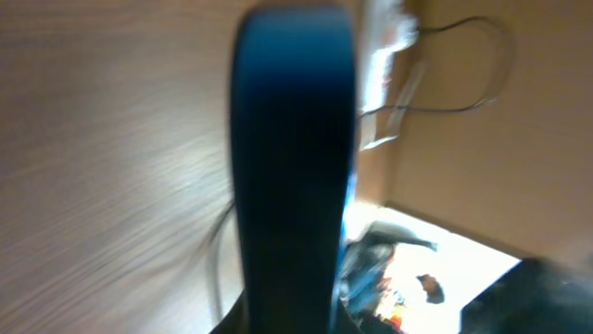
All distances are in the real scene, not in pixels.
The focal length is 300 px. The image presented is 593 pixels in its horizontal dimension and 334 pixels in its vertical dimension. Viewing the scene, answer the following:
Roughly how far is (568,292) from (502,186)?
0.703 meters

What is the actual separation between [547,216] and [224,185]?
0.844 metres

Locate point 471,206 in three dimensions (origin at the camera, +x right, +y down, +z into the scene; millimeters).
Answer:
(494, 110, 848)

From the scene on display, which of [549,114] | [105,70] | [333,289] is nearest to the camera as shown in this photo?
[333,289]

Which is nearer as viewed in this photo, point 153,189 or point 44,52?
point 44,52

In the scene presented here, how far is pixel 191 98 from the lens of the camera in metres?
0.221

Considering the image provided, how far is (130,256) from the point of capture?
0.213 meters

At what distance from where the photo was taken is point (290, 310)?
6.7 cm

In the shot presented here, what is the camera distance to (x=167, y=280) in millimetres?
250

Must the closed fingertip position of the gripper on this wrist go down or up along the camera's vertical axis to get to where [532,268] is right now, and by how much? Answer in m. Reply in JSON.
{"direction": "down", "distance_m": 0.029}

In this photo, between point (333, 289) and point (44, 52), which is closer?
point (333, 289)

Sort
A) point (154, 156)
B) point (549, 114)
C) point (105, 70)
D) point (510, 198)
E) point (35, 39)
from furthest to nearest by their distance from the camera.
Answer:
point (510, 198), point (549, 114), point (154, 156), point (105, 70), point (35, 39)

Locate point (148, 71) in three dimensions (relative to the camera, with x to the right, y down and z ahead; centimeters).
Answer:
(-9.4, -6.0, 18.9)

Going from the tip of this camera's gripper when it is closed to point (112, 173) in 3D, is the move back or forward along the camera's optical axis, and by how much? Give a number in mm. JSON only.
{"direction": "forward", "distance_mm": 91}

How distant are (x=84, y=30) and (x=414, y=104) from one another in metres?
0.825

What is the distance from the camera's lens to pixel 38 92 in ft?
0.475

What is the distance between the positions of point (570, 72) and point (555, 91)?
1.65 inches

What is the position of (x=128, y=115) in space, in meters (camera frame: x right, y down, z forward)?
(-0.105, -0.032, 0.185)

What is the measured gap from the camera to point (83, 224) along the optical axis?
7.07 inches

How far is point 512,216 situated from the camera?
31.23 inches

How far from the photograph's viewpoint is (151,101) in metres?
0.195

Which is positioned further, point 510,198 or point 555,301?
point 510,198

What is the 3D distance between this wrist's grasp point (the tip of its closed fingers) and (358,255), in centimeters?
72.1

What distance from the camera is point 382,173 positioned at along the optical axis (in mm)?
812

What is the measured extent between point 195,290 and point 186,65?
0.204 meters

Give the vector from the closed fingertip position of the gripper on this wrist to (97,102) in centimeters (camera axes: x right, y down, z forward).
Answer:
(-11.1, -7.0, 7.3)

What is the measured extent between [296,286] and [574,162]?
0.880m
